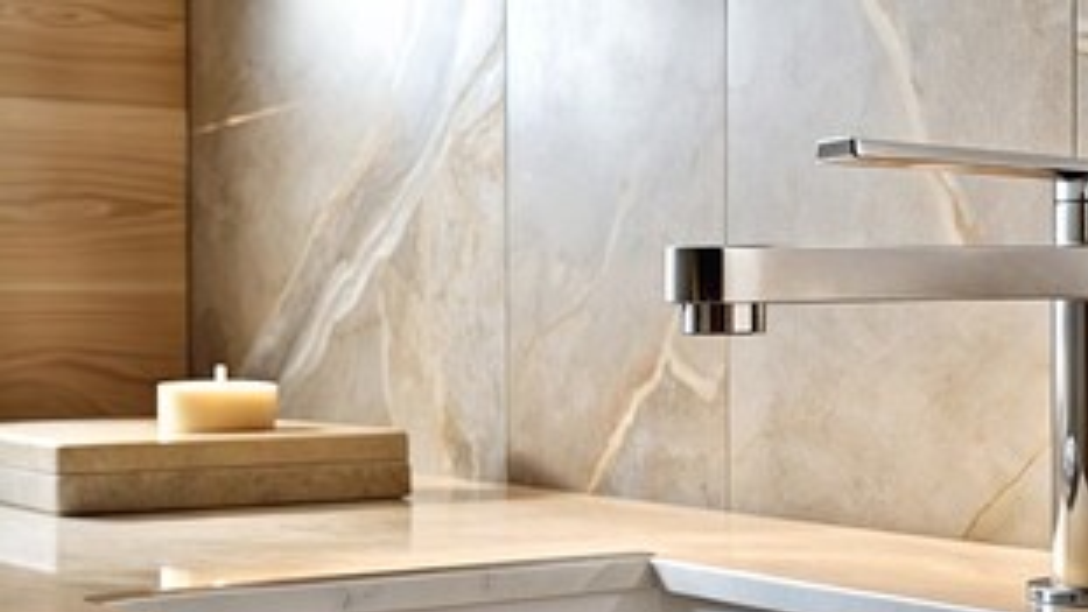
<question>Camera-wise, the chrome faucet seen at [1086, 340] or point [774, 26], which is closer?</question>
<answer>The chrome faucet seen at [1086, 340].</answer>
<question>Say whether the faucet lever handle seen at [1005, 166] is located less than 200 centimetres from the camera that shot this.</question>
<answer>Yes.</answer>
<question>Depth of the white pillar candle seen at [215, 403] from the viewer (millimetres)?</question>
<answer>About 1722 millimetres.</answer>
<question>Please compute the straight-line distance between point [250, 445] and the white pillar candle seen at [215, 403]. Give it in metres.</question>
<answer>About 0.045 metres.</answer>
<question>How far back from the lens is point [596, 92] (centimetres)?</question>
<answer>About 175.1 centimetres.</answer>
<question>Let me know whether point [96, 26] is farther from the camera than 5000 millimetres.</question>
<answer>No.</answer>
